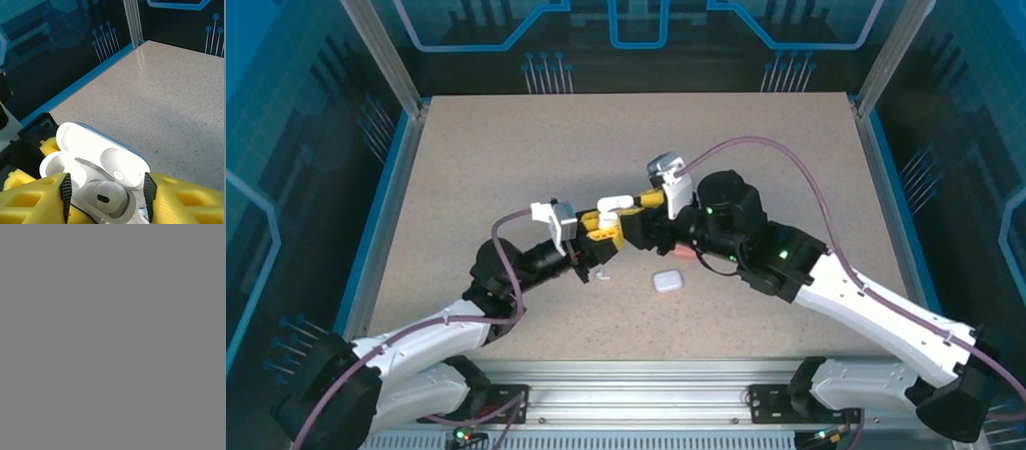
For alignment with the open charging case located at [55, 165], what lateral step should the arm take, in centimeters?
Left by 3.2 centimetres
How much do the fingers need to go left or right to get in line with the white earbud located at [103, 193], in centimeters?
Left by 0.2 centimetres
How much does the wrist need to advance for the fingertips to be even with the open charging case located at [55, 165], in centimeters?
Approx. 1.8 centimetres
